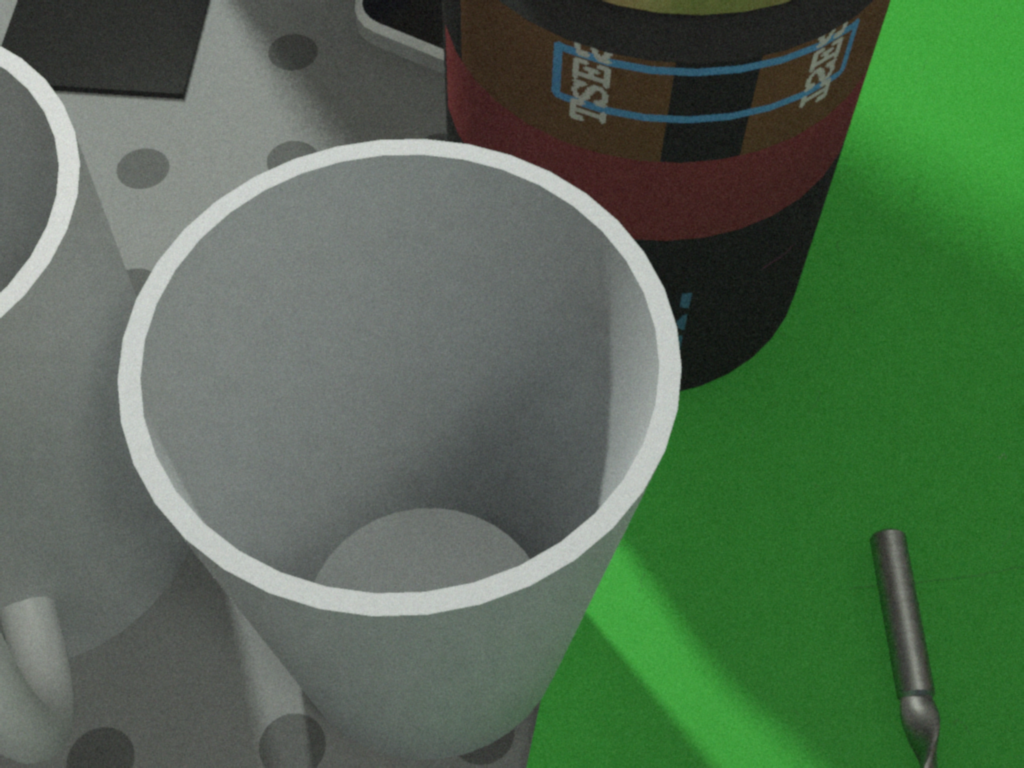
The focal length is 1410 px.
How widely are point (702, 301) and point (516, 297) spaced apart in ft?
0.184

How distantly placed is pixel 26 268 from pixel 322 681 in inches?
3.04

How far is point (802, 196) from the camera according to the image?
0.859 ft

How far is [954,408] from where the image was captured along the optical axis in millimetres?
310

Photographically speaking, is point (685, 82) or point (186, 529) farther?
point (685, 82)

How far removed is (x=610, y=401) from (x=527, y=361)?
0.081 ft

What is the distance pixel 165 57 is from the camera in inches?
14.25

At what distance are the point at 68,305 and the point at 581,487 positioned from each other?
91 mm

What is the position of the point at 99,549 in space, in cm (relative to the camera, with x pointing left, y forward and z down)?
(7.5, 25.7, 3.0)

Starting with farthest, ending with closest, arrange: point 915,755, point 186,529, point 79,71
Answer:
point 79,71
point 915,755
point 186,529

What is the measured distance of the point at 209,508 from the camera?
21.7cm

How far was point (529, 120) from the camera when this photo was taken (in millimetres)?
240

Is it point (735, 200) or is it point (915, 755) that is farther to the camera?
point (915, 755)

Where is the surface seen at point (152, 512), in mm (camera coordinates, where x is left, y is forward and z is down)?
(68, 268, 24)

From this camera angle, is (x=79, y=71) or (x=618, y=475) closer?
(x=618, y=475)

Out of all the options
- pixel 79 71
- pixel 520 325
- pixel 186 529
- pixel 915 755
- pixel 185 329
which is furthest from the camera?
pixel 79 71

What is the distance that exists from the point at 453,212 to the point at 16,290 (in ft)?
0.219

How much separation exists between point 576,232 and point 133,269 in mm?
154

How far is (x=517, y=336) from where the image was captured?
0.240 metres

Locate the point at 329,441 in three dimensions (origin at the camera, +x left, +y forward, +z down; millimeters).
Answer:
(34, 262, 11)

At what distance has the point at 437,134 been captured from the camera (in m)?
0.353

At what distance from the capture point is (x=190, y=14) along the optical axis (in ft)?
1.214

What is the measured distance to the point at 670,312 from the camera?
0.199m
